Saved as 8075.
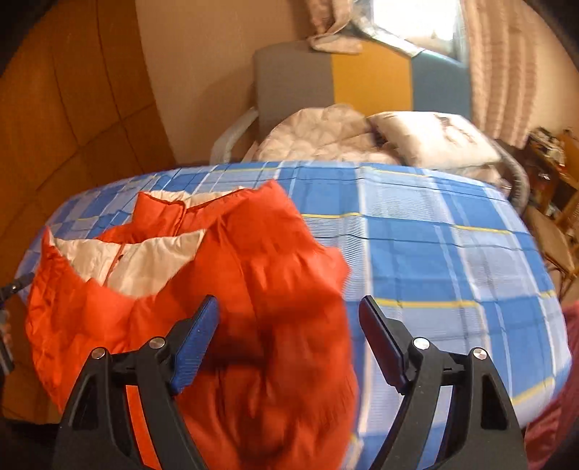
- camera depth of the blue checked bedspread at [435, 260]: 27.5 cm
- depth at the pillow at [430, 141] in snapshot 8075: 56.4 cm
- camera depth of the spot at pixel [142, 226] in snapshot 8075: 32.9 cm
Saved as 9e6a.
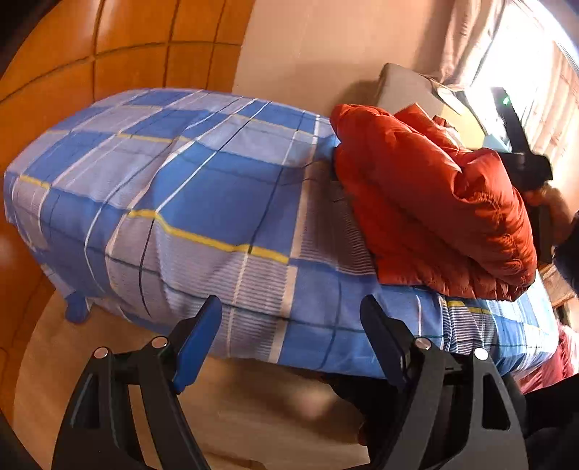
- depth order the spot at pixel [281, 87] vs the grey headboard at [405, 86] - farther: The spot at pixel [281, 87]
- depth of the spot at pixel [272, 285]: 16.7 cm
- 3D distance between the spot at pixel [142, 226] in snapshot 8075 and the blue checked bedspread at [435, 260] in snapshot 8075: 47.5 cm
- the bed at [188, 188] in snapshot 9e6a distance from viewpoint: 21.1 cm
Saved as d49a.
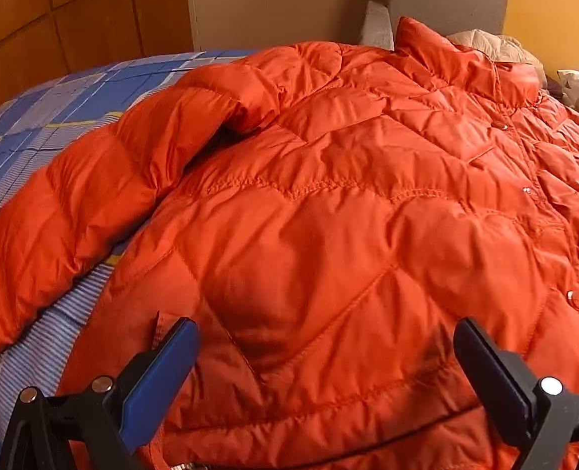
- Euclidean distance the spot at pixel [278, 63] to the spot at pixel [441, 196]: 19.4 cm
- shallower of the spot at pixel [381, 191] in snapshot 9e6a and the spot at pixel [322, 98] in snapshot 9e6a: The spot at pixel [381, 191] in snapshot 9e6a
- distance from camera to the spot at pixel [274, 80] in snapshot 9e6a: 121.6 cm
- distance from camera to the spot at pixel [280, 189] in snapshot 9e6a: 24.8 cm
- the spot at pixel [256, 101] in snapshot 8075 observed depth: 96.5 cm
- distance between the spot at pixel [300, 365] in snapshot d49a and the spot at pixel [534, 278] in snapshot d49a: 12.2 cm
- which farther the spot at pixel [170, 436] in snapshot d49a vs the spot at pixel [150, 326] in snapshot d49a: The spot at pixel [150, 326] in snapshot d49a
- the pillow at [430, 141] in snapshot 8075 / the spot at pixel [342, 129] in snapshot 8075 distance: 35.5 cm
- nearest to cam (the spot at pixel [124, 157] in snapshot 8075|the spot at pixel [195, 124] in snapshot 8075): The spot at pixel [124, 157] in snapshot 8075
